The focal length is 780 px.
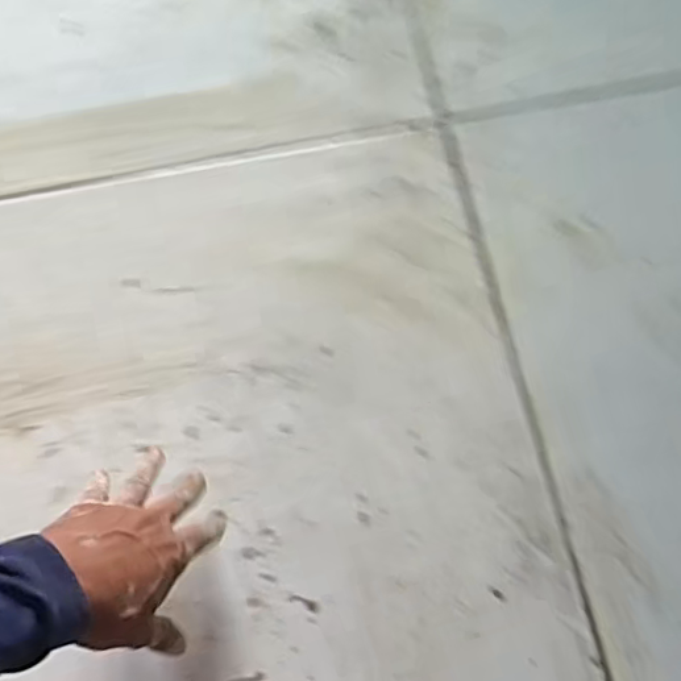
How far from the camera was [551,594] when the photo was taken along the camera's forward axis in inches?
24.08

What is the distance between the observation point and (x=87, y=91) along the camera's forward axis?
28.61 inches

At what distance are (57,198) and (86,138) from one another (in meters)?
0.064

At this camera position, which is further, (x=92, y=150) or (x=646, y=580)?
(x=92, y=150)

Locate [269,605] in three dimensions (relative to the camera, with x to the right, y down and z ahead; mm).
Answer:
(-56, 208, 586)

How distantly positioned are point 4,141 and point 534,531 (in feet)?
1.876

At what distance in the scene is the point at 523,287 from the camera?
2.370ft

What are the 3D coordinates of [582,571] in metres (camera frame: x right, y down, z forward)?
(0.188, 0.183, 0.622)

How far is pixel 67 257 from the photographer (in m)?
0.668

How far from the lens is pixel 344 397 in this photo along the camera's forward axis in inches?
25.82

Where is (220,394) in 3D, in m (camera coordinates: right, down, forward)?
(-0.102, 0.047, 0.645)

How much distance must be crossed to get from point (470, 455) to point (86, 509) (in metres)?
0.323

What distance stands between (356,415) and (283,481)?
82 millimetres

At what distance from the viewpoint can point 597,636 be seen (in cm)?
60.4

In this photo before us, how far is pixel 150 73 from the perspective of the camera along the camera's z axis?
73.6 centimetres

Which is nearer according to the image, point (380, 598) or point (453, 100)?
point (380, 598)

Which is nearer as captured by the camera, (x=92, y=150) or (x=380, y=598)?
(x=380, y=598)

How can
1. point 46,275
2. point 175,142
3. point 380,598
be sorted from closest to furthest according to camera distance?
point 380,598
point 46,275
point 175,142

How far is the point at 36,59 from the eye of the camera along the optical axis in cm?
73.2

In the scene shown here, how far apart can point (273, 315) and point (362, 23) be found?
31.8 cm

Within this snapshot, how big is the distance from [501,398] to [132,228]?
1.140ft

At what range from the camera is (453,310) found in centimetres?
68.8

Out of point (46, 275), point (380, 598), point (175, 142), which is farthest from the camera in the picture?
point (175, 142)
